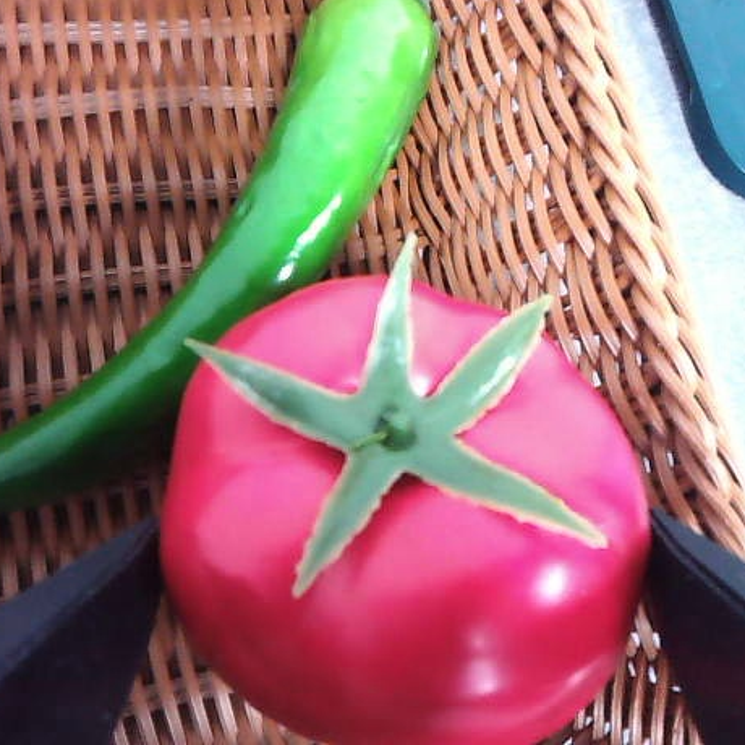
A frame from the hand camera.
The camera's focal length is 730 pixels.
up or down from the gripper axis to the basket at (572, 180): up
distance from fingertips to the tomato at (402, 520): 2.7 cm
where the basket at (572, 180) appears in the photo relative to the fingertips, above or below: above
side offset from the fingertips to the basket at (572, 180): 3.4 cm to the right
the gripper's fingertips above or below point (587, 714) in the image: above
